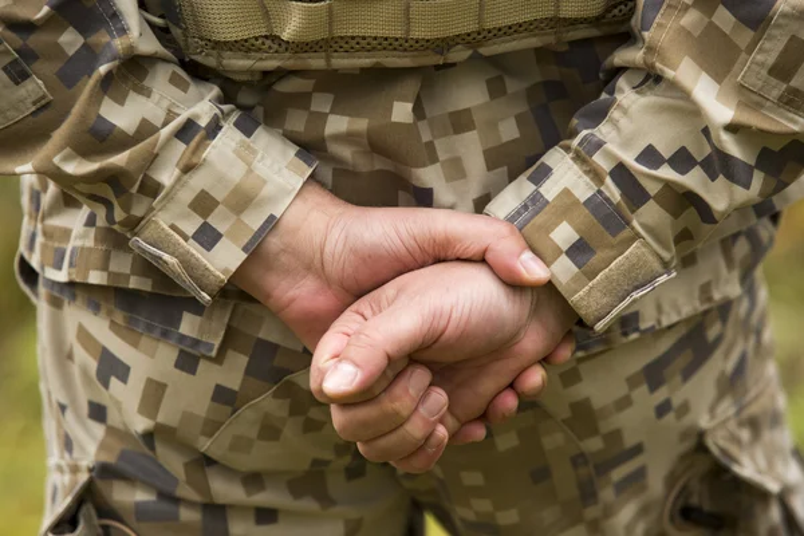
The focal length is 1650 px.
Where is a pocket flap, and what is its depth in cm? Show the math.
Location: (153, 314)
Endpoints: (42, 284), (225, 331)
Size in pixels = √((225 − 42)² + (331 − 284)²) = 189 px
Real size ≈ 9.5 cm
Distance = focal length × real size ÷ size in pixels = 1650 × 9.5 ÷ 189 = 82.9 cm
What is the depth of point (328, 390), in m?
0.732
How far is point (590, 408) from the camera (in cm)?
85.7
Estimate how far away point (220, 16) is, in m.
0.775
